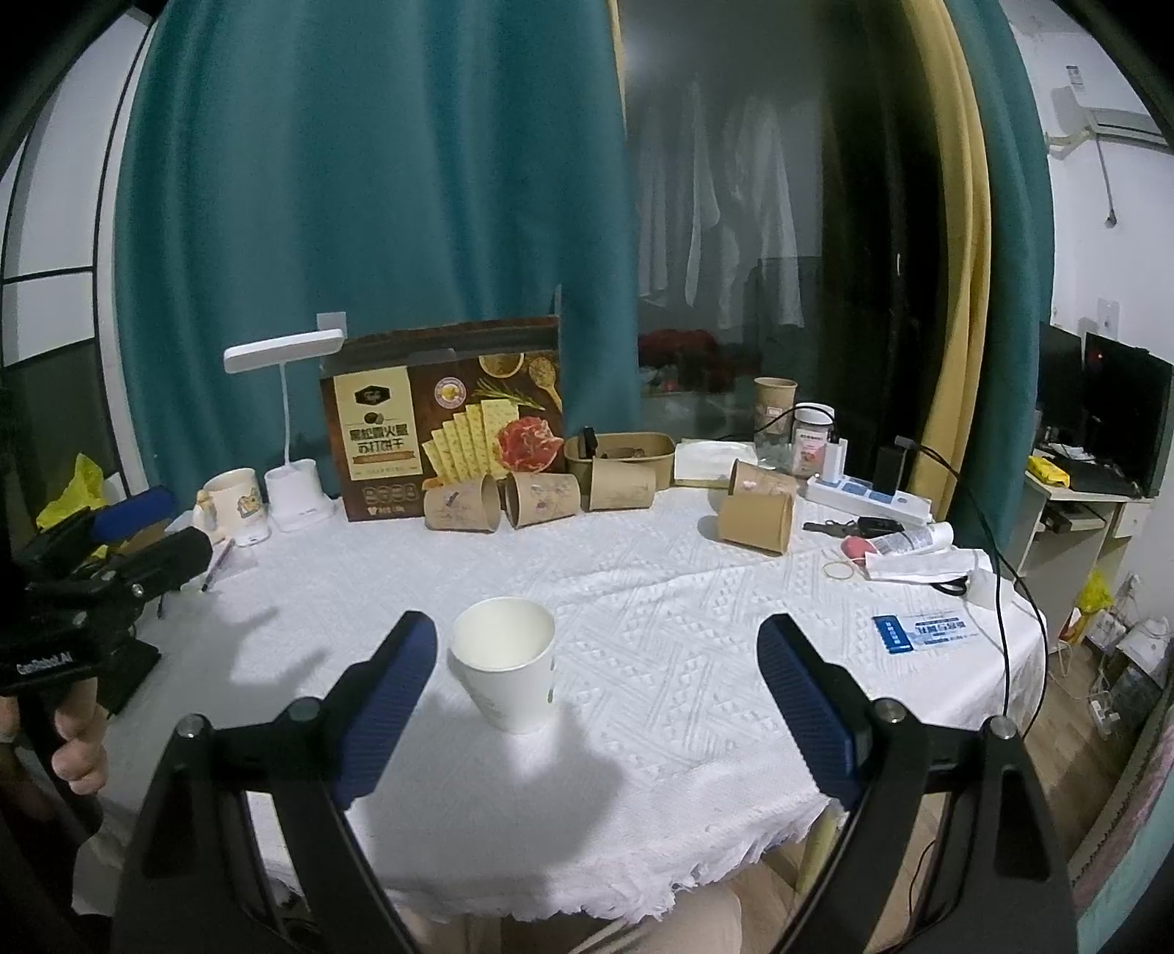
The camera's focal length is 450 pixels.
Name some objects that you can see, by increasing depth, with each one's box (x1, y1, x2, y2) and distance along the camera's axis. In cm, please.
1. white paper cup: [451, 597, 555, 735], 30.8 cm
2. blue packet: [873, 613, 980, 655], 34.6 cm
3. white tube: [868, 522, 953, 556], 44.4 cm
4. brown paper cup: [718, 494, 794, 553], 48.5 cm
5. white mug: [192, 467, 271, 546], 52.2 cm
6. brown paper cup: [423, 475, 501, 532], 54.5 cm
7. brown paper cup: [729, 460, 799, 496], 55.2 cm
8. brown paper cup: [504, 473, 581, 528], 56.0 cm
9. brown cracker box: [321, 316, 564, 520], 56.0 cm
10. white power strip: [804, 477, 933, 527], 56.0 cm
11. brown paper cup: [589, 459, 657, 511], 59.2 cm
12. white desk lamp: [223, 328, 346, 531], 59.7 cm
13. white plastic jar: [790, 402, 835, 478], 64.5 cm
14. brown paper cup: [754, 377, 798, 436], 69.4 cm
15. brown basket: [564, 432, 675, 495], 72.4 cm

